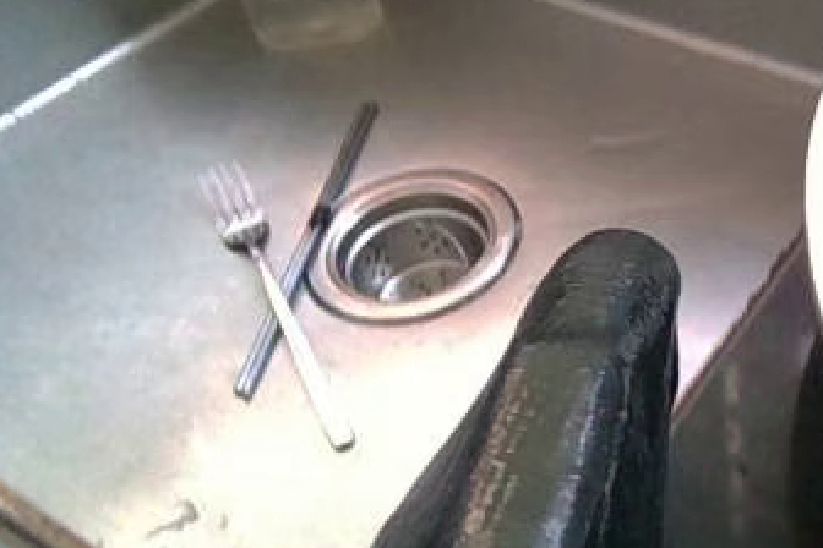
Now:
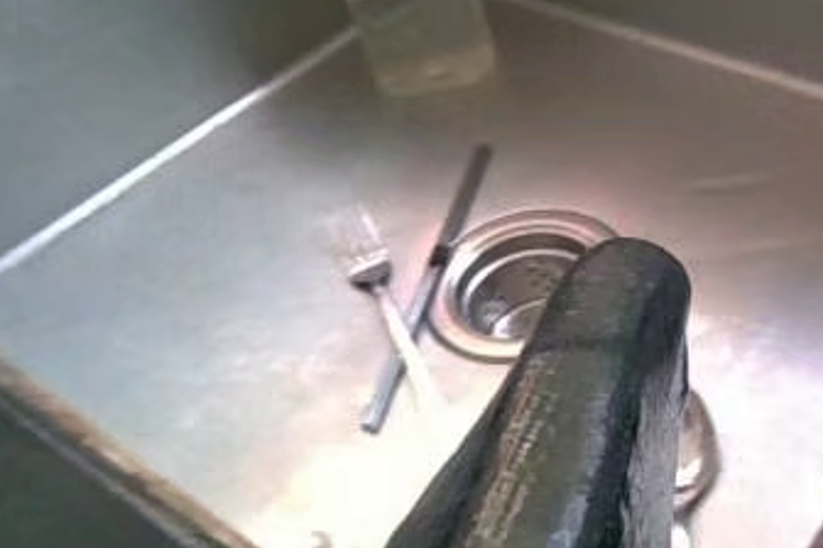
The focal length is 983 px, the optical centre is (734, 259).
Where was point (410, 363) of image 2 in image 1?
[287, 326]
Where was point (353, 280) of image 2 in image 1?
[228, 241]
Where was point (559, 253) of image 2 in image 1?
[449, 213]
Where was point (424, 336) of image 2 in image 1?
[303, 298]
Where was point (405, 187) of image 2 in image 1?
[286, 144]
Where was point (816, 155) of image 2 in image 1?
[712, 113]
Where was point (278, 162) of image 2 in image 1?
[147, 119]
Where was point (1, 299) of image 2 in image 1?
out of view
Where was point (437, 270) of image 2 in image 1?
[317, 230]
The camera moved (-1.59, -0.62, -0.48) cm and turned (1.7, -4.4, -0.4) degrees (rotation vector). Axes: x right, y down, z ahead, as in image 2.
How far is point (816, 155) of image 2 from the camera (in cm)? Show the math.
Match in image 1: (712, 113)
Lens distortion: small
With the camera's turn undone = (712, 113) rotated by (-1.7, 4.4, 0.4) degrees = (788, 143)
Disparity in x = 788 − 816 = -28 px
Pixels from centre = 788 − 734 = 54 px
Depth = (focal length × move right − pixels from centre × move ahead) ÷ disparity = (983 × (-1.59) − 54 × (-0.48)) ÷ (-28) = (-1562.97 − (-25.92)) ÷ (-28) = -1537.05 ÷ (-28) = 54.9 cm
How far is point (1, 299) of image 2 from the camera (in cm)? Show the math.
Match in image 1: out of view, so can't triangulate
Depth by eye ≈ 50.4 cm
